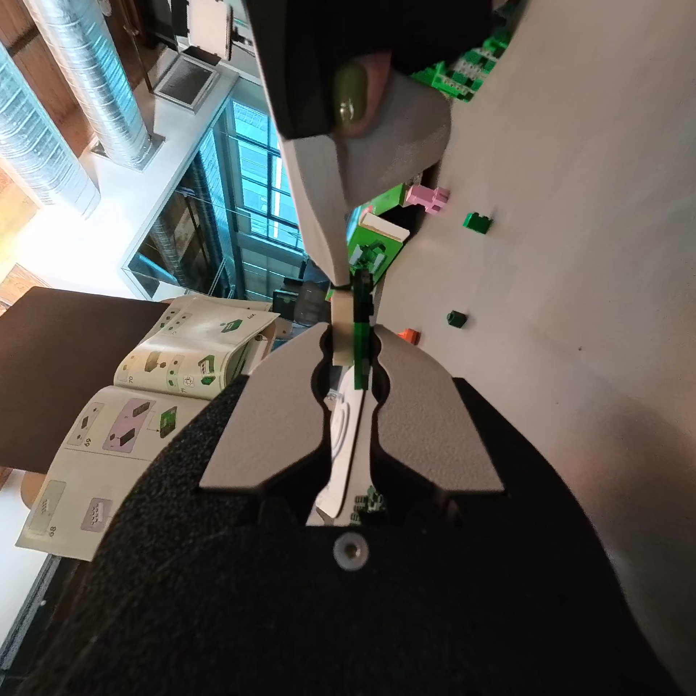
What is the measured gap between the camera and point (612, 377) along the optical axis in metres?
0.10

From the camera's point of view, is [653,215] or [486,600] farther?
[653,215]

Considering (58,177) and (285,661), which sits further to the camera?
(58,177)

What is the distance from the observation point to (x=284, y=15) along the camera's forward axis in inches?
2.69

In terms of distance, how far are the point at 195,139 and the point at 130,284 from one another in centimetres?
172.9

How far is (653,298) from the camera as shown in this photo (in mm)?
98

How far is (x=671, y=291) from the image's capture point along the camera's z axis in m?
0.09

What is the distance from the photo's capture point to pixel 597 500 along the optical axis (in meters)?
0.10

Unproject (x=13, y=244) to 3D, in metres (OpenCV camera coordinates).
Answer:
(-2.705, -0.838, 2.365)

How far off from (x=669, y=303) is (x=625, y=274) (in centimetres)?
2.1

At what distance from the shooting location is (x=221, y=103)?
3.37m

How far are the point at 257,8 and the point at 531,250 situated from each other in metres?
0.16

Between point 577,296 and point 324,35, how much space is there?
0.428 feet

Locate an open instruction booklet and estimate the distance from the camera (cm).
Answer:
[150, 395], 39.4 cm

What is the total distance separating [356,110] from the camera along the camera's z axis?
8.4 centimetres

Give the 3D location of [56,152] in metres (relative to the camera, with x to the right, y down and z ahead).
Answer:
(-2.113, -1.418, 2.113)

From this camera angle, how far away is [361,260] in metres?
0.48

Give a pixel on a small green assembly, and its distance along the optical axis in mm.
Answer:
(362, 339), 121 mm

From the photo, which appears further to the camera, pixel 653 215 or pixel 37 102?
pixel 37 102
